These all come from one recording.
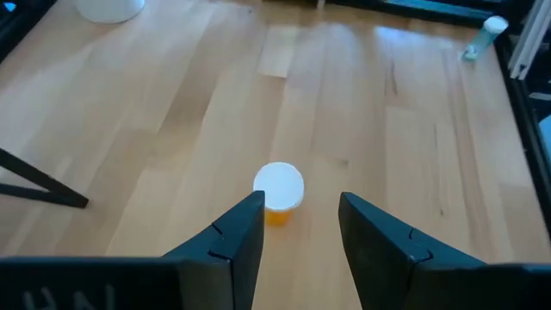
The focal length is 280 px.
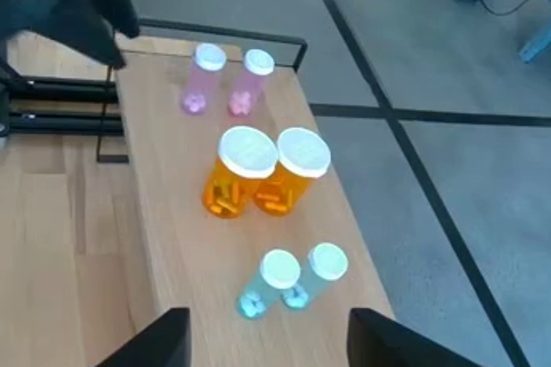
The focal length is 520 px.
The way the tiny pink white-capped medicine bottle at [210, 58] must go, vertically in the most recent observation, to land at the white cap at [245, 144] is down.
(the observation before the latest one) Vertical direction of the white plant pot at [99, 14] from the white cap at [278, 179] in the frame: up
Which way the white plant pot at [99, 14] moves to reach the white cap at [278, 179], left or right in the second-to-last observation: right.
